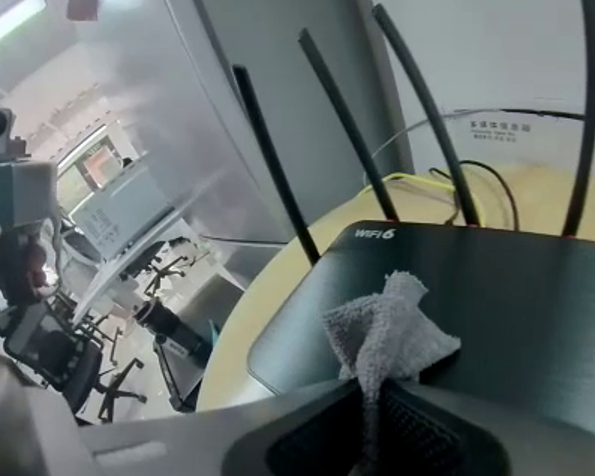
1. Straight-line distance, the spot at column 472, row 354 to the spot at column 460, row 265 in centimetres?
6.6 cm
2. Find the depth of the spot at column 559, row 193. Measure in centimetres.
16.4 cm
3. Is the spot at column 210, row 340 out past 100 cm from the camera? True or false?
false
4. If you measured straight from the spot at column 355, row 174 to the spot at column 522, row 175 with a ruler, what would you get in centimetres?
36.5 cm
